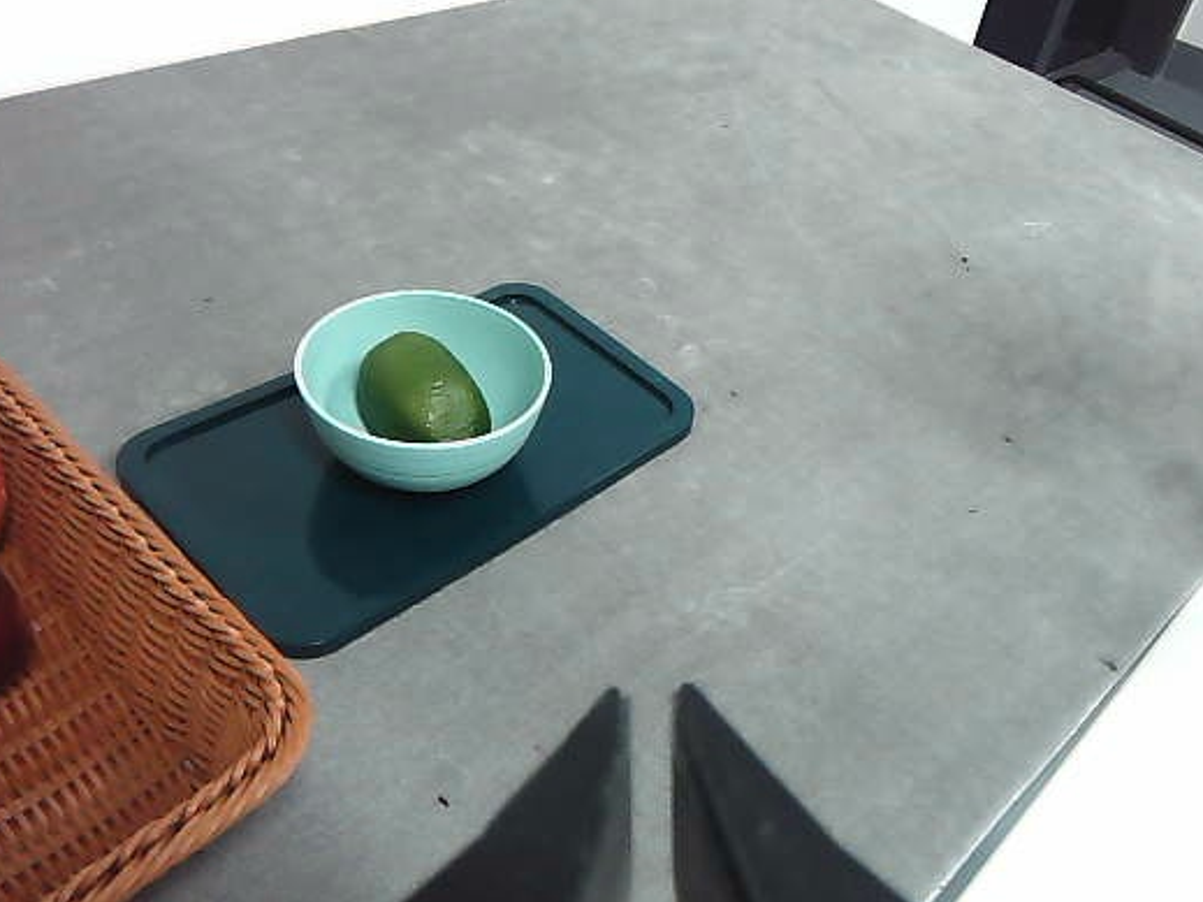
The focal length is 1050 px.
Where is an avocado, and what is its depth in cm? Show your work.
Pixel: (420, 388)
Edge pixels: (358, 387), (476, 387)
Size in the image = 476 - 358 = 118 px
Actual size: about 5.8 cm
Distance = focal length * actual size / size in the image = 1050 * 5.8 / 118 = 51.6 cm
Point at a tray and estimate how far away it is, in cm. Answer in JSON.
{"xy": [267, 534], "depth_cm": 49.5}
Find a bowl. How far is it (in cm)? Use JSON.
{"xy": [332, 346], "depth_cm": 53.2}
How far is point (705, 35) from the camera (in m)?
1.004
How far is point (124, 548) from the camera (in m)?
0.408
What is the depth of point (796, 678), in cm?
48.2
